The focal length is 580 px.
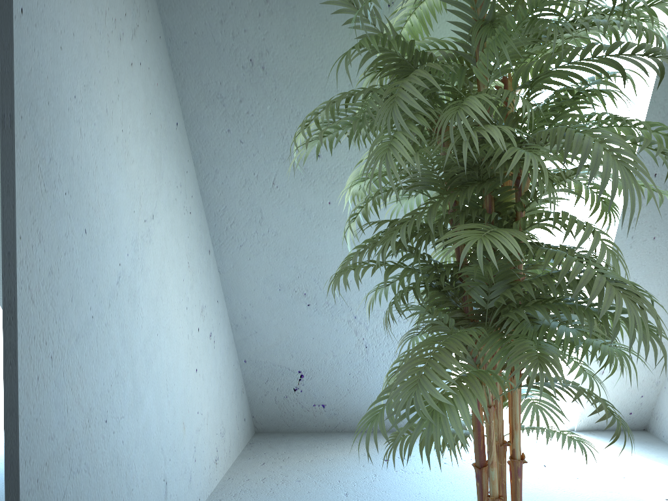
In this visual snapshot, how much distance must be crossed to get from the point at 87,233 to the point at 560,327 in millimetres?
1185

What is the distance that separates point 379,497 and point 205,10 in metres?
2.02

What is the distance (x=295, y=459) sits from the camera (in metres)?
2.91

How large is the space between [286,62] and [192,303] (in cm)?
101

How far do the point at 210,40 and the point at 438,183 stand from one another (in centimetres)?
113

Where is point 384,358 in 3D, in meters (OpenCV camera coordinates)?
(0.26, 0.56, 3.01)

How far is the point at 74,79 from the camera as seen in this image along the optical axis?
1.46 meters

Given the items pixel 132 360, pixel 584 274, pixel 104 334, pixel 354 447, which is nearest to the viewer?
pixel 584 274

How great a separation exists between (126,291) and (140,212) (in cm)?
27

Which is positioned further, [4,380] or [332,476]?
[332,476]

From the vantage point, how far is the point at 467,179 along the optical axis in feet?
4.73

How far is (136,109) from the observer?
6.03ft

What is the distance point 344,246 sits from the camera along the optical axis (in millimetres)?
2607

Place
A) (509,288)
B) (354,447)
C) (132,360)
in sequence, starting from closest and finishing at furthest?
(509,288), (132,360), (354,447)

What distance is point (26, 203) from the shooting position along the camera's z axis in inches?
49.0

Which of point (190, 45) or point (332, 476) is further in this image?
point (332, 476)

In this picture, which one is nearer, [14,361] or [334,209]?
[14,361]

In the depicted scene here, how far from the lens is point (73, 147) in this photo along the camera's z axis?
1.44 metres

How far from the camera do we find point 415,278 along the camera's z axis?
1.59m

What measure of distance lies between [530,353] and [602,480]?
1780 millimetres

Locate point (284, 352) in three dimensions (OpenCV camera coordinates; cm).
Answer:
(-26, 53, 301)

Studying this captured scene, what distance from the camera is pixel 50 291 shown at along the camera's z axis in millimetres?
1325

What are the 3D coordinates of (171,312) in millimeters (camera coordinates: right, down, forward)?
(-588, 225, 2091)
